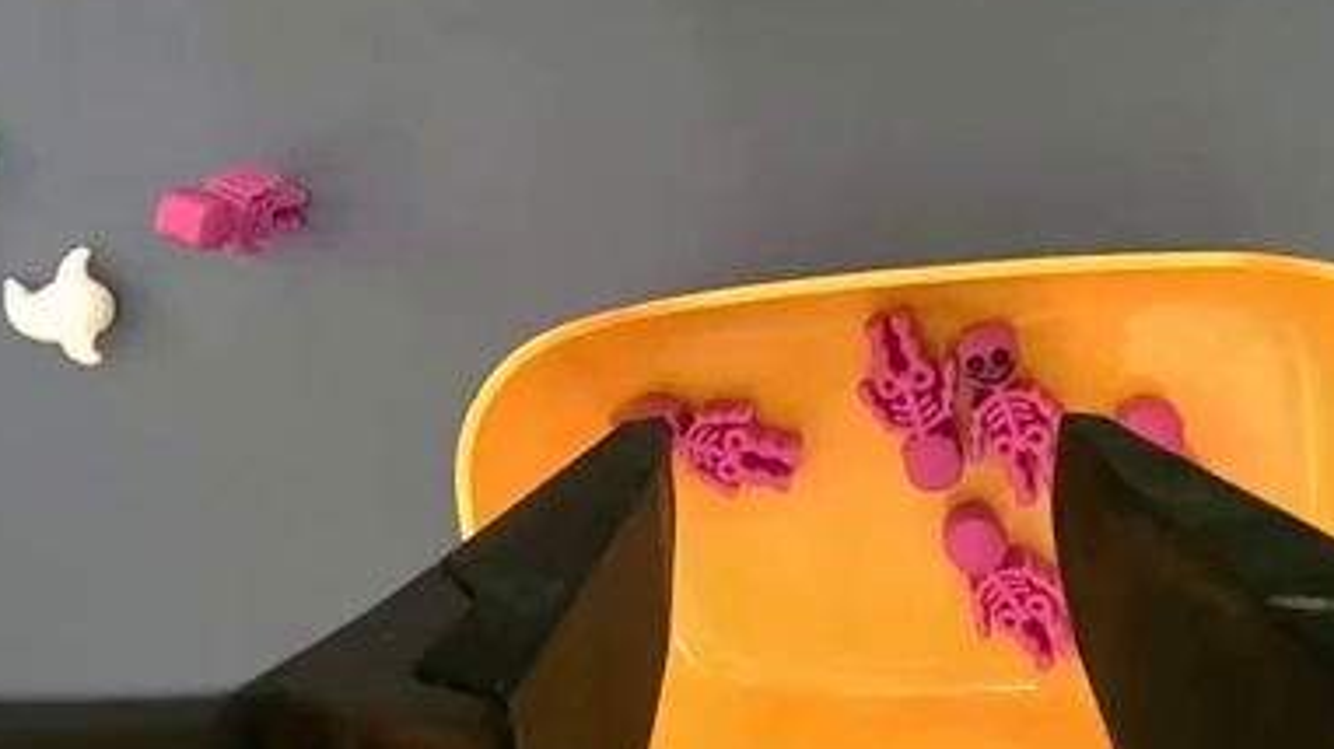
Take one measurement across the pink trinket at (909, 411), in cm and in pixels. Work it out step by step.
Physical span ≈ 3.4 cm
Edge pixels: (900, 309), (916, 483)
Span in pixels = sqrt((916 - 900)^2 + (483 - 309)^2) = 175 px
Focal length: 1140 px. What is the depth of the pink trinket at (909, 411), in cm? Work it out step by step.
Distance from the camera = focal length * physical span / span in pixels = 1140 * 3.4 / 175 = 22.1 cm
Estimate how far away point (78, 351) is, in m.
0.257
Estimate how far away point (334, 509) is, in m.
0.260
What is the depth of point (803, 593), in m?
0.234
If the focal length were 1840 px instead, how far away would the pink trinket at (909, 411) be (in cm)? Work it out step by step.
Distance from the camera = focal length * physical span / span in pixels = 1840 * 3.4 / 175 = 35.7 cm
